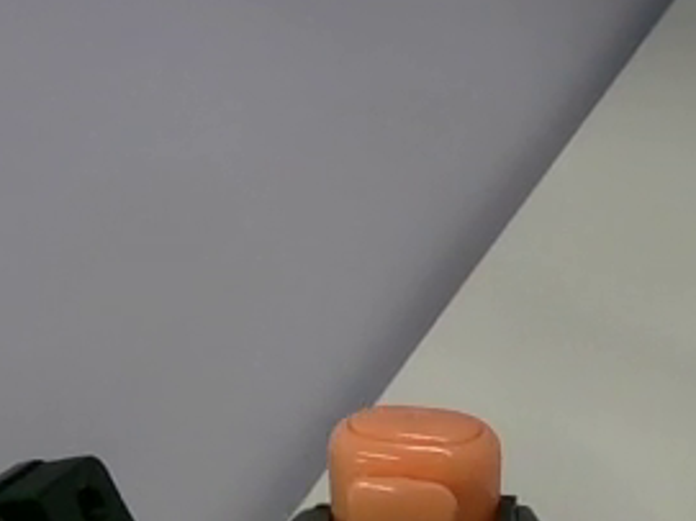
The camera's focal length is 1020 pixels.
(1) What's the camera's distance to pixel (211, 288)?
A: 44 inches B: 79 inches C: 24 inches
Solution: C
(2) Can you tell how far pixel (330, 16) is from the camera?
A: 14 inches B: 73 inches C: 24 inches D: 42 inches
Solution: C
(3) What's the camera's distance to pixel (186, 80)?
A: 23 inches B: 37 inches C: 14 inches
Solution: A
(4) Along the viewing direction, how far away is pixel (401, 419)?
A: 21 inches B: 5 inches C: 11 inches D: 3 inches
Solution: B
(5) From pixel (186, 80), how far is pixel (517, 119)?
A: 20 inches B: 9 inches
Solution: B
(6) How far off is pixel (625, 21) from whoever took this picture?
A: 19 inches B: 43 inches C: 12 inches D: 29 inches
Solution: D
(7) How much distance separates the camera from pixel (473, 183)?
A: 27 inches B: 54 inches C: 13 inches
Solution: A
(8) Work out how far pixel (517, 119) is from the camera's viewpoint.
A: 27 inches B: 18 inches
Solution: A
